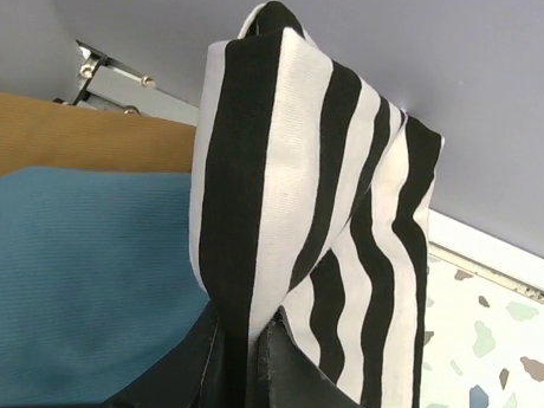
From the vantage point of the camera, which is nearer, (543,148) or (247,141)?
(247,141)

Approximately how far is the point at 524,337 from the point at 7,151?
0.310m

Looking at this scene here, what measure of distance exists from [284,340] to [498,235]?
23.9 cm

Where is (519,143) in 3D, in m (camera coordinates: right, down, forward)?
(0.108, -0.026, 0.201)

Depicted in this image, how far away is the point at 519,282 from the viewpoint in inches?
11.54

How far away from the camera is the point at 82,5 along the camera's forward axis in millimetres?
267

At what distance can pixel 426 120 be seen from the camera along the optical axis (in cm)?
21.6

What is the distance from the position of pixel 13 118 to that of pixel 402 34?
0.594ft

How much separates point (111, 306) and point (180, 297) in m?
0.029

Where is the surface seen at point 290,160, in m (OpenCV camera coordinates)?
(0.005, -0.011, 0.117)

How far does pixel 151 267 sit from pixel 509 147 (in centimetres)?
16.6

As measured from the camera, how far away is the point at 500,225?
28.1cm

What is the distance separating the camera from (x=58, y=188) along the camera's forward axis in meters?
0.192

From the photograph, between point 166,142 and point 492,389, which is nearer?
point 166,142

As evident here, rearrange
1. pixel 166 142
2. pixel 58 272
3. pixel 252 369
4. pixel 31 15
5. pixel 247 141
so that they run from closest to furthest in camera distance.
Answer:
pixel 252 369, pixel 247 141, pixel 58 272, pixel 166 142, pixel 31 15

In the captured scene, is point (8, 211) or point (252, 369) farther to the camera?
point (8, 211)

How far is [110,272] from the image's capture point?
0.187 meters

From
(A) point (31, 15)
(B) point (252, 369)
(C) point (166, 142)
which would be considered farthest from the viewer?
(A) point (31, 15)

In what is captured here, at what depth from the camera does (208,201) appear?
0.117m

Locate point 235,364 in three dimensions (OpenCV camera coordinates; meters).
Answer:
(-0.007, 0.032, 0.091)

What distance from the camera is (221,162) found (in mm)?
116

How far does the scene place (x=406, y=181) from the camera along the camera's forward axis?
218mm
